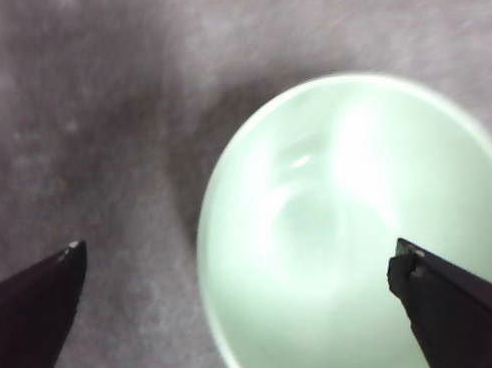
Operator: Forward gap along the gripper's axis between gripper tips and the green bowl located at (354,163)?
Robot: That'd be 9.0 centimetres.
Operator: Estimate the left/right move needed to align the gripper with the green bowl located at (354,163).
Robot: 5.5 centimetres to the right, approximately.
